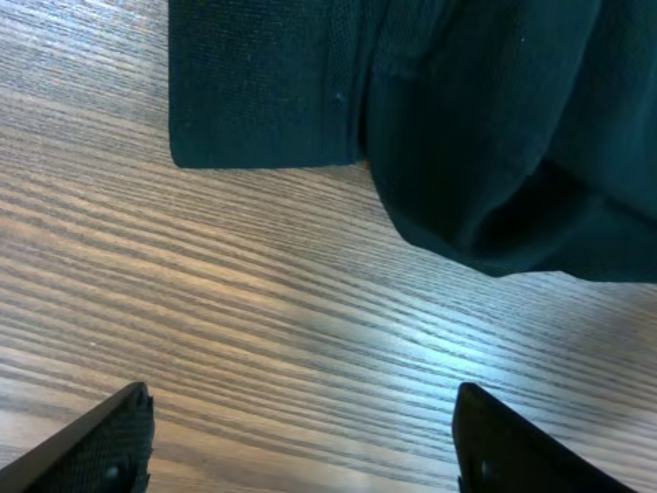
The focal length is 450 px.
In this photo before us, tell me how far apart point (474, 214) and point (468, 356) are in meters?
0.095

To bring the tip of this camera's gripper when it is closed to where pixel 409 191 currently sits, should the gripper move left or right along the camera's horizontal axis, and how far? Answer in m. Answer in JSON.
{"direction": "right", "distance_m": 0.035}

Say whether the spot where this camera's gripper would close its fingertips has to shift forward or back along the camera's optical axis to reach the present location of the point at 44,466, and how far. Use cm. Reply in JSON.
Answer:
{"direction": "back", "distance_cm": 3.7}

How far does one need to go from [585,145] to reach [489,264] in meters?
0.055

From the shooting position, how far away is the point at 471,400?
0.088 m

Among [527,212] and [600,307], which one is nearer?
[527,212]

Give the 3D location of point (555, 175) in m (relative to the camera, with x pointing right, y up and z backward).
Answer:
(0.085, 0.027, -0.171)

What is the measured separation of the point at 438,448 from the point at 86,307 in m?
0.203

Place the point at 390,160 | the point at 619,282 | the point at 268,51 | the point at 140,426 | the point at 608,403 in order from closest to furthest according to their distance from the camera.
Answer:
the point at 140,426 → the point at 268,51 → the point at 390,160 → the point at 619,282 → the point at 608,403

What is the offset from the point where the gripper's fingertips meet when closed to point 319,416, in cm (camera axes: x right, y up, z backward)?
(0.1, -5.6, -13.8)

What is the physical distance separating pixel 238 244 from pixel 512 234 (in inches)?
4.28

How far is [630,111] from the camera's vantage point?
15.9 centimetres

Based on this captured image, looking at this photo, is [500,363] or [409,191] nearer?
[409,191]

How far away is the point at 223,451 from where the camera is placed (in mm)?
236

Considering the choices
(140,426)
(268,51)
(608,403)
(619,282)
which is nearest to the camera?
(140,426)

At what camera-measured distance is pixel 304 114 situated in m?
0.148

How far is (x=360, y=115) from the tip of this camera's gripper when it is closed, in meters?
0.097

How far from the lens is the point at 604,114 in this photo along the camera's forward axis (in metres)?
0.158

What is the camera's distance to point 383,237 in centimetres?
19.0

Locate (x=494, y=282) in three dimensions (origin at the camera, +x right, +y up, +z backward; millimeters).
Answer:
(76, -17, -208)

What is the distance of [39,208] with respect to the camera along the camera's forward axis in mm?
164

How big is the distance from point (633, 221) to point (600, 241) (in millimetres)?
14

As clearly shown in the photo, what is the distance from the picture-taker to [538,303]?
21.7 cm

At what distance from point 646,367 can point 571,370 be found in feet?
0.146

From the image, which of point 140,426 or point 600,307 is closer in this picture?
point 140,426

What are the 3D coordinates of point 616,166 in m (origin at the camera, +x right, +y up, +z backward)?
(0.106, 0.029, -0.167)

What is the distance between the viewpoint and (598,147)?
0.163 meters
